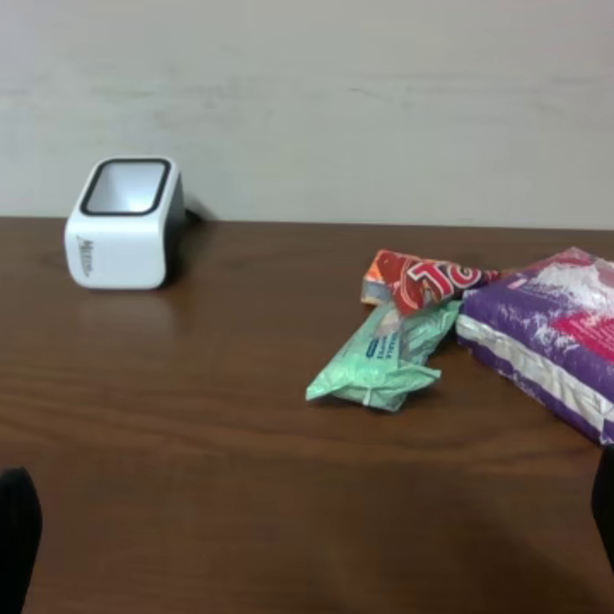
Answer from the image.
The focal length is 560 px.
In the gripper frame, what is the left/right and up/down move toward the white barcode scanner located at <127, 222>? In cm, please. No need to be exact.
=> Shift 15 centimeters left and 6 centimeters down.
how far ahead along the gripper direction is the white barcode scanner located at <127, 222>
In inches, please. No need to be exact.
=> Approximately 15 inches.
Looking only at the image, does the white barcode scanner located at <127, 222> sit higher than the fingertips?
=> Yes.
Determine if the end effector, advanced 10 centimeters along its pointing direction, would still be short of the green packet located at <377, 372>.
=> Yes
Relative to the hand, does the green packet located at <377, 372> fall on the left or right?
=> Right, I think.
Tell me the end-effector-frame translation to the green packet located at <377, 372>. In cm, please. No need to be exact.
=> It's 4 centimeters right, 11 centimeters down and 22 centimeters forward.
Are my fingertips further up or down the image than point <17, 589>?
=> The fingertips are further up in the image.
